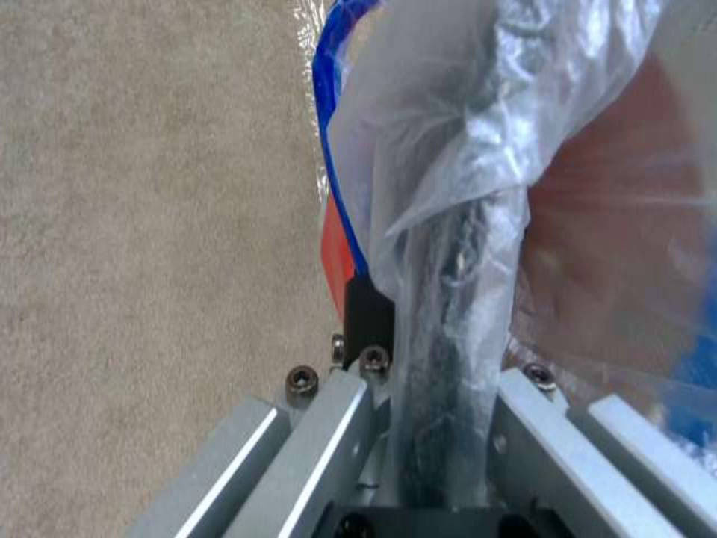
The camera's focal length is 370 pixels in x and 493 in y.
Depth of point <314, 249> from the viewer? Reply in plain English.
In camera coordinates, point <314, 249> has a depth of 0.467m.

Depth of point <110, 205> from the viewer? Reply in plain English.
In camera coordinates, point <110, 205> has a depth of 0.403m.

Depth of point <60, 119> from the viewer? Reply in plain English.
In camera coordinates, point <60, 119> has a depth of 0.394m.

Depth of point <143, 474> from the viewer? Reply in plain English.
In camera coordinates, point <143, 474> has a depth of 0.392m.

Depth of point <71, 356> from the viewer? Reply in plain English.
In camera coordinates, point <71, 356> has a depth of 0.381m.

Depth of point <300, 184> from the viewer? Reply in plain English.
In camera coordinates, point <300, 184> has a depth of 0.468m.

